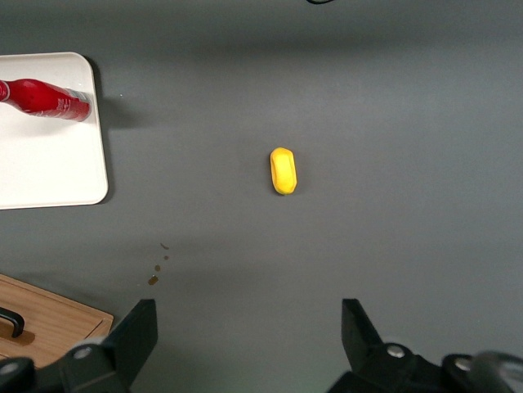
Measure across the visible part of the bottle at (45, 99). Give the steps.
Actual size: about 5.1 cm
Edges: (42, 116), (48, 83)
Size in the image = sqrt((48 - 42)^2 + (116 - 83)^2) = 34 px
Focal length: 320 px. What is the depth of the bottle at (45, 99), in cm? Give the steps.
Depth = focal length * actual size / size in the image = 320 * 5.1 / 34 = 48.0 cm
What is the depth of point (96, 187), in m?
0.586
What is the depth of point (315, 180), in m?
0.592
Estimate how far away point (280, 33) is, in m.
0.550
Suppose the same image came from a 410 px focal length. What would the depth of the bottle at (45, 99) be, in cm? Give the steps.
Depth = focal length * actual size / size in the image = 410 * 5.1 / 34 = 61.5 cm
